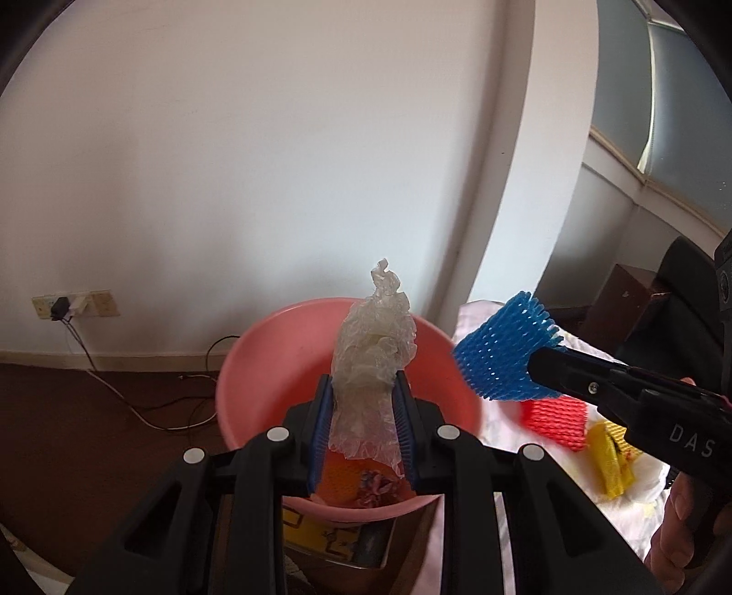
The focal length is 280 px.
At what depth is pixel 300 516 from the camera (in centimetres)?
30.8

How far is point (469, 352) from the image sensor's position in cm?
15.5

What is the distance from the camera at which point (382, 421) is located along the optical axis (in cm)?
11.9

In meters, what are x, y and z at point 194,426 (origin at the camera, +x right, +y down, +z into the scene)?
(-0.477, 0.327, 0.638)

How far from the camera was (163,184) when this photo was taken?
45.8 centimetres

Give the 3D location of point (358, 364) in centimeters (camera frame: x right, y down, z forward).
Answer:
(-0.3, 2.3, 11.6)

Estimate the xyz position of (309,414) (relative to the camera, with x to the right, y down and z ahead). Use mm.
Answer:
(-19, 37, 92)

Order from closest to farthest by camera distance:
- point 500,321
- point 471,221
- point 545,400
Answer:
point 500,321 → point 545,400 → point 471,221

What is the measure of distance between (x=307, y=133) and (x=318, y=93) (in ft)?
0.305

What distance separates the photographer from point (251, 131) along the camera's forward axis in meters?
0.456

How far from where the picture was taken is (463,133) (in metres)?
0.555

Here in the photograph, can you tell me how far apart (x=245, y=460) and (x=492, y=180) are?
0.723 meters

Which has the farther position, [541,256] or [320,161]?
[541,256]

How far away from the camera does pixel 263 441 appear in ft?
0.245

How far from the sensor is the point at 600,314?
28.61 inches

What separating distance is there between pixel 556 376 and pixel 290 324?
251mm

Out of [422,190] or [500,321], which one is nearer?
[500,321]

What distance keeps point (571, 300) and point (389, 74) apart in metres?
1.537

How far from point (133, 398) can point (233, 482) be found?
3.057 feet

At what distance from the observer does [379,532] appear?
29.9 cm

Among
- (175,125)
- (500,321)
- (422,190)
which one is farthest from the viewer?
(422,190)

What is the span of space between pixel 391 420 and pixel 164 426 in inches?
32.04

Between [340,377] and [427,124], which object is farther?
[427,124]
